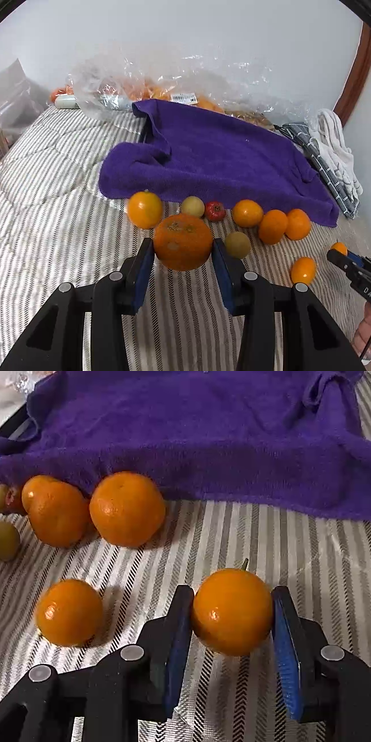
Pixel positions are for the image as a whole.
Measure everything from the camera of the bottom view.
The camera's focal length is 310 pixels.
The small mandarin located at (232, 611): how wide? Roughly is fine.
Roughly 0.03 m.

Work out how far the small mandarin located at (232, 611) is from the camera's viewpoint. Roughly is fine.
Roughly 0.10 m.

